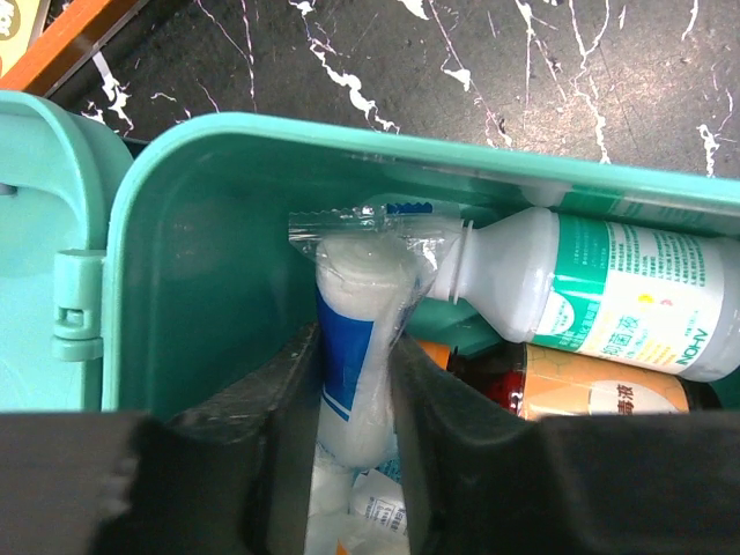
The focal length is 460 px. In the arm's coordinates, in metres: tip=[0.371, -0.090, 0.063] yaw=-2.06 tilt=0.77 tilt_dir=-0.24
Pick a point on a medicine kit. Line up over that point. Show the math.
Medicine kit: pixel (197, 243)
Where the gripper would land: (356, 338)
Offset right in the image ≈ -0.020 m
Offset up in the image ≈ 0.033 m
Image right, in the arm's axes = (cos(yaw), sin(yaw)) = (cos(-2.06), sin(-2.06)) = (-0.470, -0.883)
Image up, in the arm's axes = (-sin(yaw), cos(yaw)) = (0.883, -0.470)
Move = offset right × image right + offset up × image up = -0.020 × (-0.470, -0.883) + 0.033 × (0.883, -0.470) = (0.039, 0.002) m
Goal = tip + move = (0.371, -0.090) + (0.039, 0.002) = (0.410, -0.088) m
Distance to move = √(0.039² + 0.002²) = 0.039 m
Lined up already (within 0.02 m)? 0.039 ≥ 0.02, so no
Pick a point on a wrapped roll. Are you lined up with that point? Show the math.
Wrapped roll: pixel (359, 272)
Where the gripper would land: (356, 338)
Offset right in the image ≈ 0.008 m
Offset up in the image ≈ 0.025 m
Image right, in the arm's axes = (cos(yaw), sin(yaw)) = (cos(-2.06), sin(-2.06)) = (-0.470, -0.883)
Image up, in the arm's axes = (-sin(yaw), cos(yaw)) = (0.883, -0.470)
Move = offset right × image right + offset up × image up = 0.008 × (-0.470, -0.883) + 0.025 × (0.883, -0.470) = (0.018, -0.019) m
Goal = tip + move = (0.371, -0.090) + (0.018, -0.019) = (0.389, -0.109) m
Distance to move = √(0.018² + (-0.019)²) = 0.026 m
Lined up (within 0.02 m)? 0.026 ≥ 0.02, so no
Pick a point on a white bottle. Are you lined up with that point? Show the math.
White bottle: pixel (601, 285)
Where the gripper would land: (356, 338)
Offset right in the image ≈ 0.072 m
Offset up in the image ≈ 0.020 m
Image right, in the arm's axes = (cos(yaw), sin(yaw)) = (cos(-2.06), sin(-2.06)) = (-0.470, -0.883)
Image up, in the arm's axes = (-sin(yaw), cos(yaw)) = (0.883, -0.470)
Move = offset right × image right + offset up × image up = 0.072 × (-0.470, -0.883) + 0.020 × (0.883, -0.470) = (-0.016, -0.073) m
Goal = tip + move = (0.371, -0.090) + (-0.016, -0.073) = (0.355, -0.163) m
Distance to move = √((-0.016)² + (-0.073)²) = 0.075 m
Lined up (within 0.02 m)? 0.075 ≥ 0.02, so no
